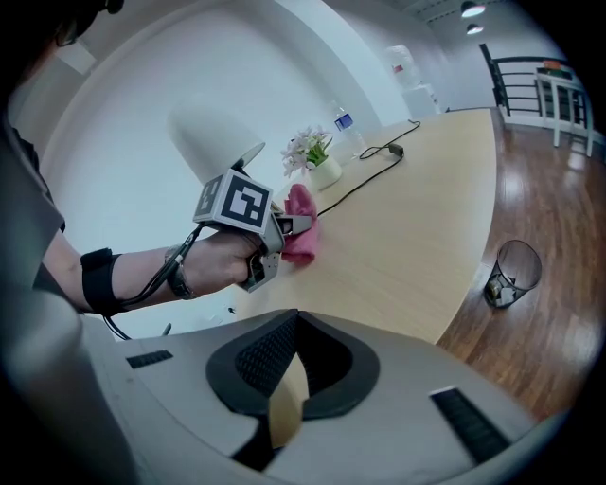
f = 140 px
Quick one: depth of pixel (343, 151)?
From the look of it, pixel (343, 151) is 710 mm from the camera.

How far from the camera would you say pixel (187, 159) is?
Pixel (187, 159) lies at roughly 204 mm from the camera.

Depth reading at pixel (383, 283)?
In this image, the depth of pixel (383, 283) is roughly 156 mm.

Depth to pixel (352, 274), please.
Measured from the camera, pixel (352, 274) is 194 mm away.

